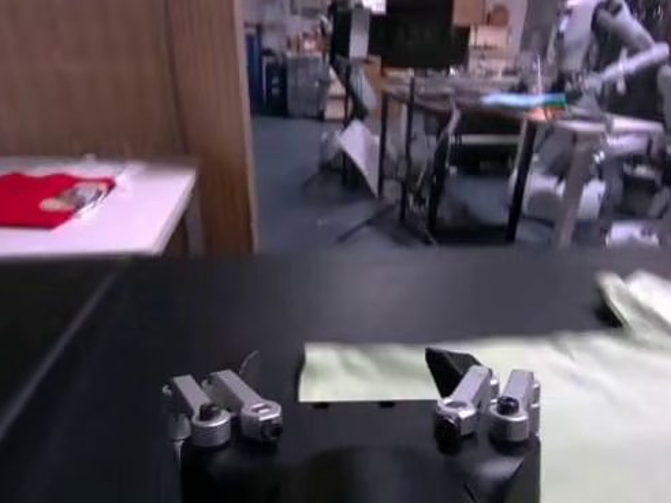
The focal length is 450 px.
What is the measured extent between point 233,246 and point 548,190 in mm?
2243

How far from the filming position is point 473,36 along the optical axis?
21.249 ft

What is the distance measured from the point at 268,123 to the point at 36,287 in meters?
5.486

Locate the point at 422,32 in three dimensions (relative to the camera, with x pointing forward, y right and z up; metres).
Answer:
(2.048, 0.397, 0.997)

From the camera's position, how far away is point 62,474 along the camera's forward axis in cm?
30.2

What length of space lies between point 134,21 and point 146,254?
2.904 ft

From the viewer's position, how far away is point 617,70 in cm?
236.8

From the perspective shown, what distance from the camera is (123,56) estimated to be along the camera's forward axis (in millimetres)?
1202

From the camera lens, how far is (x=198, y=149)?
1.241m

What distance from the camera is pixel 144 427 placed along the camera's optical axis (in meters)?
0.342

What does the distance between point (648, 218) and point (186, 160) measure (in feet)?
9.735

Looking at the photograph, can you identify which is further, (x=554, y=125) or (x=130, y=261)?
(x=554, y=125)

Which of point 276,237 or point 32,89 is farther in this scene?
point 276,237

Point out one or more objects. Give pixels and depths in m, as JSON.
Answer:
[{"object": "pale cloth", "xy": [573, 397], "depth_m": 0.387}]

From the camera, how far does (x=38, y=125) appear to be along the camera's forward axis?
119.4 cm

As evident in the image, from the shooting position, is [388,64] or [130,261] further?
[388,64]

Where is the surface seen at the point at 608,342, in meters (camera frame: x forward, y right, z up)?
(0.457, 0.277, -0.092)

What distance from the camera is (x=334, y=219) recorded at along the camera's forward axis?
2.872m
